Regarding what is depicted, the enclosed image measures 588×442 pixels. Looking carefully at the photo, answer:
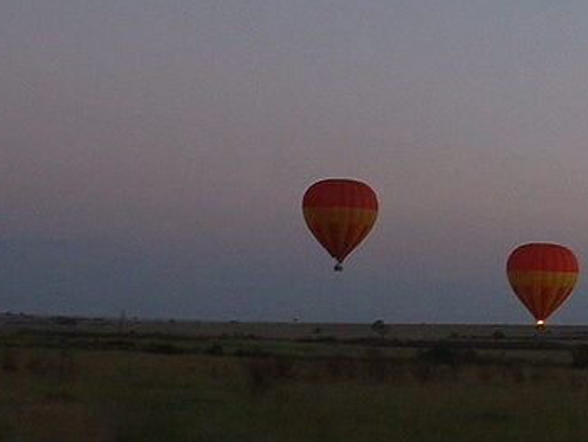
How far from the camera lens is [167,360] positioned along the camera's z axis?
56.8 meters

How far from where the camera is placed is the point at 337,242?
33.3m

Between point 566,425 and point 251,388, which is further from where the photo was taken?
point 251,388

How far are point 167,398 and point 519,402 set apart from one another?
8.82 meters

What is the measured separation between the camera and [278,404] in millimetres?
30270

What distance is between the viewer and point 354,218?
32759 millimetres

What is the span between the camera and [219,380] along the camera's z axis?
135 ft

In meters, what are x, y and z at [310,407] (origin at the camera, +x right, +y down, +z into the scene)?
(0.39, 4.30, 29.31)

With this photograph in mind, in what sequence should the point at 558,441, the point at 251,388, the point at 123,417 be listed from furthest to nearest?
the point at 251,388 > the point at 123,417 > the point at 558,441

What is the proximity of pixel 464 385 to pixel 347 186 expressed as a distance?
952 cm

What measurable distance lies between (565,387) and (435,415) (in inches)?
530

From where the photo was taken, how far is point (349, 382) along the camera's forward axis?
39.9 metres

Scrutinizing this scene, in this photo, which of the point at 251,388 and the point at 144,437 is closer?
the point at 144,437

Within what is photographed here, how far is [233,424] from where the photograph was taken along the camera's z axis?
25.1 meters

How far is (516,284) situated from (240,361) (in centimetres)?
2065

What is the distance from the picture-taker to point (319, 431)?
24.0 meters

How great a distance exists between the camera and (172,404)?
29541 mm

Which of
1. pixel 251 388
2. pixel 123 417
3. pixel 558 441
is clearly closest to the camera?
pixel 558 441

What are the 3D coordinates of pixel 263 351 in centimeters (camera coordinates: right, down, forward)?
(-170, 745, 7266)

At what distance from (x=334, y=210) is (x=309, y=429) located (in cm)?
951

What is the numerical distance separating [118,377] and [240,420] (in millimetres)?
16917

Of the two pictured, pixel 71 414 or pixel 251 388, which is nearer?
pixel 71 414

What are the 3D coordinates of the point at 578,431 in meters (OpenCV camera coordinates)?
(5.56, 4.10, 24.38)
